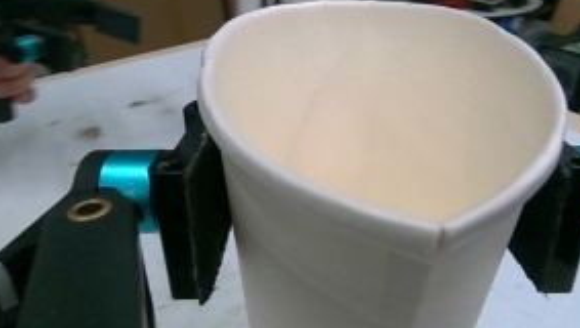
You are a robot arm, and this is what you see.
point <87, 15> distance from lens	35.4 centimeters
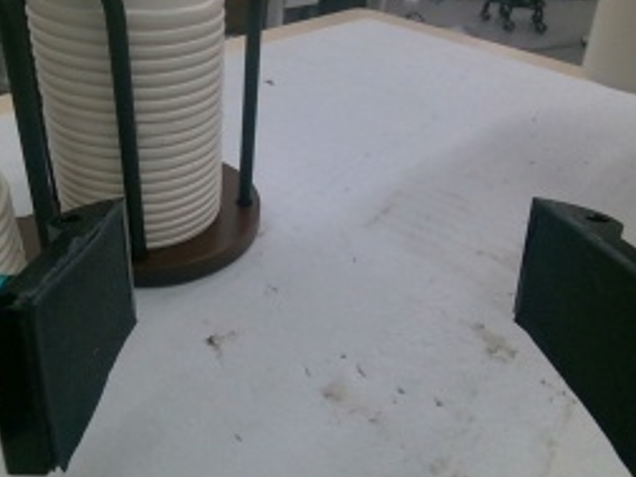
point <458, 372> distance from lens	22.0 centimeters
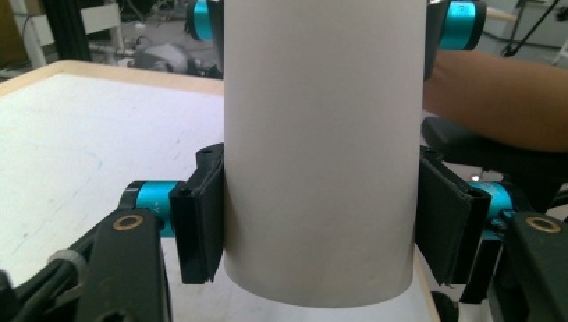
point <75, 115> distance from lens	38.8 centimeters
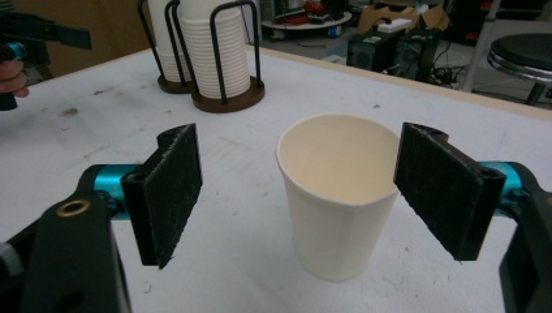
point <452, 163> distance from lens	7.8 centimeters
